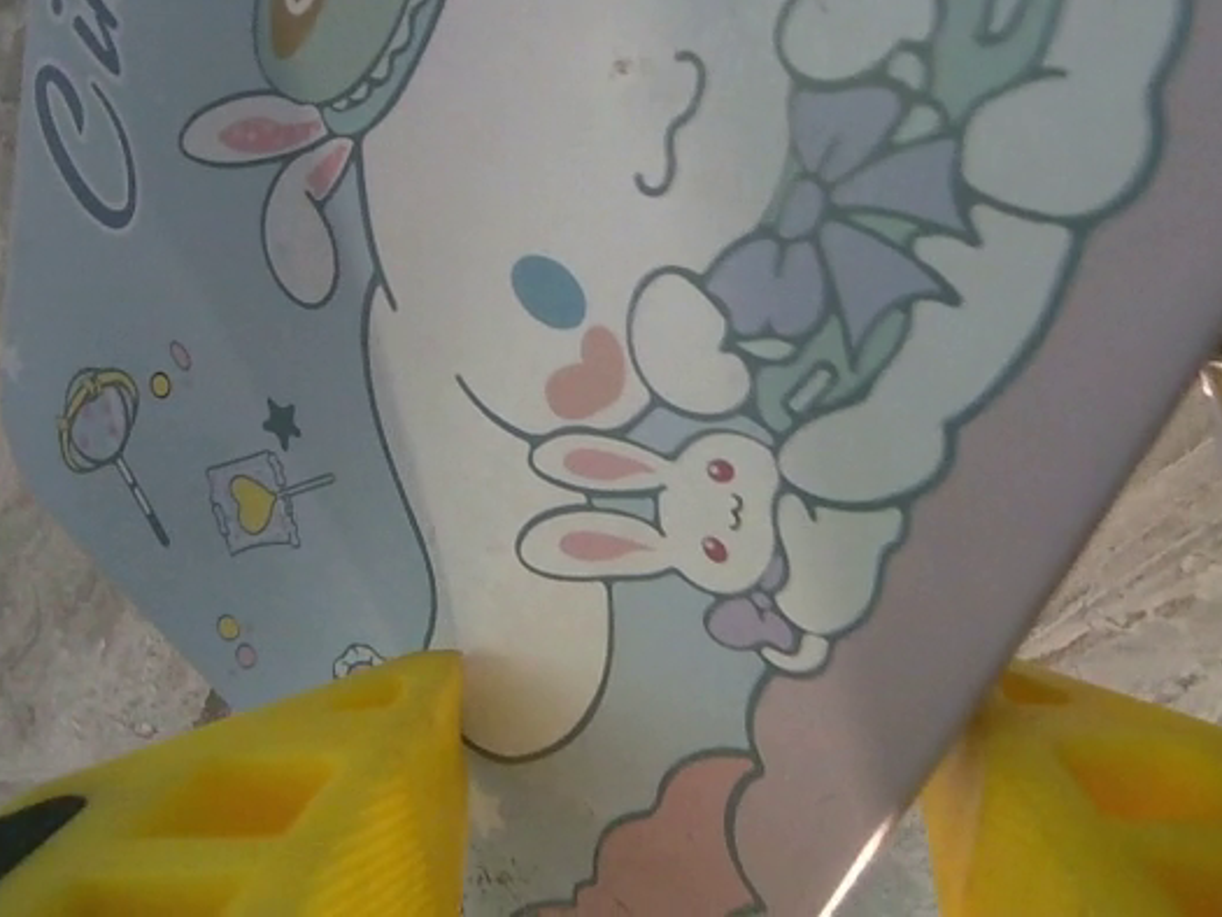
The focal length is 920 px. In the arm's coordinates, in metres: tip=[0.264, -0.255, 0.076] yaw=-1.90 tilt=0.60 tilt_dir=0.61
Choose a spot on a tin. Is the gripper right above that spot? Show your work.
Tin: pixel (622, 150)
Where the gripper would land: (681, 697)
Offset right in the image ≈ -0.002 m
Offset up in the image ≈ 0.054 m
Image right, in the arm's axes = (cos(yaw), sin(yaw)) = (cos(-1.90), sin(-1.90)) = (-0.323, -0.946)
Image up, in the arm's axes = (-sin(yaw), cos(yaw)) = (0.946, -0.323)
Move = offset right * image right + offset up * image up = -0.002 * (-0.323, -0.946) + 0.054 * (0.946, -0.323) = (0.052, -0.016) m
New position = tip + move = (0.264, -0.255) + (0.052, -0.016) = (0.316, -0.271) m
Distance to move = sqrt(0.052^2 + (-0.016)^2) = 0.054 m
Lined up (within 0.02 m)? 0.054 >= 0.02, so no
